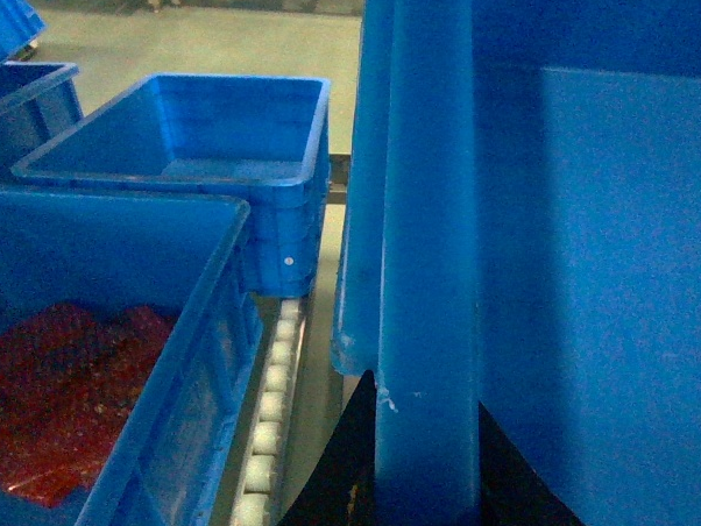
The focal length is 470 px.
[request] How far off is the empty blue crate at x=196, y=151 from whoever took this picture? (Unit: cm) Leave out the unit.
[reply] 88.1
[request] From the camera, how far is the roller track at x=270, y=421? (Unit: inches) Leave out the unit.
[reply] 18.3
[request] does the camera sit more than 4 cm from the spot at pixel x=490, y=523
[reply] Yes
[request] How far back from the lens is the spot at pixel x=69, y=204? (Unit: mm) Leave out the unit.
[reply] 493
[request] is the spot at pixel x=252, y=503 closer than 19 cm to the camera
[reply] No
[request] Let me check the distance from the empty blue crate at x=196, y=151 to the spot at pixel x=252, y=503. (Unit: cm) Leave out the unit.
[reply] 66.6
